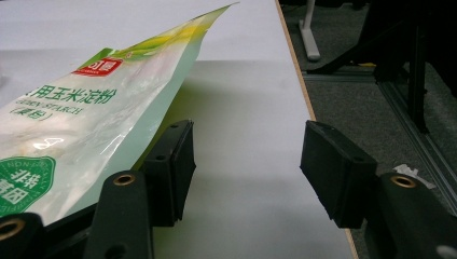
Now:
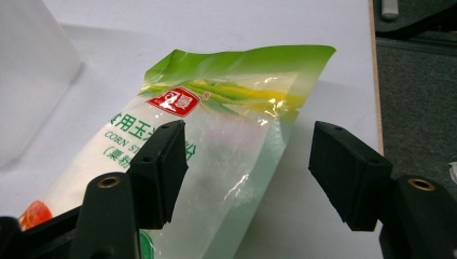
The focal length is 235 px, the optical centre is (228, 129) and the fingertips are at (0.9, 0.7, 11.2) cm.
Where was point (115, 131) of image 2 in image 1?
[30, 99]
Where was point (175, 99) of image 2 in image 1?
[98, 66]
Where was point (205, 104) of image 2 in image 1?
[128, 60]
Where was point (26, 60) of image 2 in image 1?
out of view
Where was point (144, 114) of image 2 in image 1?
[65, 82]
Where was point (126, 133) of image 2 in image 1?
[43, 98]
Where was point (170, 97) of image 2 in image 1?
[94, 65]
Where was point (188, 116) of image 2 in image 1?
[110, 74]
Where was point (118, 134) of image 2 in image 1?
[32, 100]
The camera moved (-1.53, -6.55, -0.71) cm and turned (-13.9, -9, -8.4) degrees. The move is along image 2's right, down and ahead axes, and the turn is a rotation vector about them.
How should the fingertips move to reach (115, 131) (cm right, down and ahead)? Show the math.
Same point in image 1: (30, 99)
Lens distortion: small
With the camera's turn undone = (30, 99) rotated by (13.9, 9, 8.4) degrees = (85, 19)
Disparity in y = 19 - 131 = -112 px
Pixels from centre = 19 - 129 = -110 px
Depth = (focal length * move down - pixels from centre * move ahead) / disparity = (235 * (-6.55) - (-110) * (-0.71)) / (-112) = (-1539.25 - 78.1) / (-112) = -1617.35 / (-112) = 14.4 cm
Right of the camera = (x - centre x) * depth / focal length = (115 - 228) * 14.4 / 235 = -6.9 cm
Down from the camera = (y - centre y) * depth / focal length = (131 - 129) * 14.4 / 235 = 0.1 cm
Offset = (right, down, depth) - fingertips = (-6.9, 0.1, 14.4) - (0.9, 0.7, 11.2) = (-7.8, -0.6, 3.2) cm
If I closed now, would that point be between the fingertips? no
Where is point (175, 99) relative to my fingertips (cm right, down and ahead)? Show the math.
Same point in image 1: (98, 66)
Lens distortion: small
With the camera's turn undone = (98, 66) rotated by (13.9, 9, 8.4) degrees = (147, -11)
Disparity in y = -11 - 99 = -110 px
Pixels from centre = -11 - 129 = -140 px
Depth = (focal length * move down - pixels from centre * move ahead) / disparity = (235 * (-6.55) - (-140) * (-0.71)) / (-110) = (-1539.25 - 99.4) / (-110) = -1638.65 / (-110) = 14.9 cm
Right of the camera = (x - centre x) * depth / focal length = (175 - 228) * 14.9 / 235 = -3.4 cm
Down from the camera = (y - centre y) * depth / focal length = (99 - 129) * 14.9 / 235 = -1.9 cm
Offset = (right, down, depth) - fingertips = (-3.4, -1.9, 14.9) - (0.9, 0.7, 11.2) = (-4.3, -2.6, 3.7) cm
If I closed now, would that point be between the fingertips? no
